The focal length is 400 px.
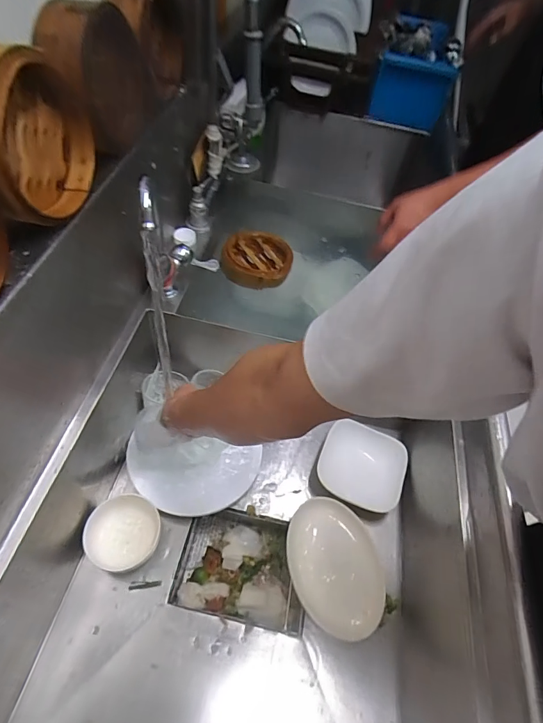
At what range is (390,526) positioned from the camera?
66.8 cm

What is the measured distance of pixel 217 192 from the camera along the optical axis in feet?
2.917

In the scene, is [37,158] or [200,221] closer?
[37,158]

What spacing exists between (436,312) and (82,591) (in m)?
0.648

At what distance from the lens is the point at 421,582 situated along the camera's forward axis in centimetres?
62.8

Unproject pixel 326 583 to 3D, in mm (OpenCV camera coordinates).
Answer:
(85, 343, 612)

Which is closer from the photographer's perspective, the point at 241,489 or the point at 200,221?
the point at 241,489

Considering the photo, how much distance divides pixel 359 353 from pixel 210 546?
57.9 centimetres

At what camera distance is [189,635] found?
1.867 ft

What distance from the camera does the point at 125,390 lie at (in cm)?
77.5

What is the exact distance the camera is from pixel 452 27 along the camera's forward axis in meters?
1.349

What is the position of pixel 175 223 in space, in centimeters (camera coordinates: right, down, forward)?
(-18.5, -26.6, 76.6)

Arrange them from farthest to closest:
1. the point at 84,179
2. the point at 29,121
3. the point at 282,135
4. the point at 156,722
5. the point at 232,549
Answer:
the point at 282,135 → the point at 232,549 → the point at 156,722 → the point at 84,179 → the point at 29,121

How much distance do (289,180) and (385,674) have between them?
1.313 meters

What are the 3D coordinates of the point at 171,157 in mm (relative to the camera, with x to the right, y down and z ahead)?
(-175, -359, 698)

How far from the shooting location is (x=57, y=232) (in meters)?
0.415

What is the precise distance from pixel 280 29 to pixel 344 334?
100.2cm

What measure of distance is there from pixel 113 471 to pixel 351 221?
0.755 meters

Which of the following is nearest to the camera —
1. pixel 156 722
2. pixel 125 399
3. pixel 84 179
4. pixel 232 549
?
pixel 84 179

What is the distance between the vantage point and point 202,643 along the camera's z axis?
0.565m

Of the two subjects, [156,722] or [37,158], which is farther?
[156,722]

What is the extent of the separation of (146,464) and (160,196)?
0.481m

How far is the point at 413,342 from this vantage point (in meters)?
0.218
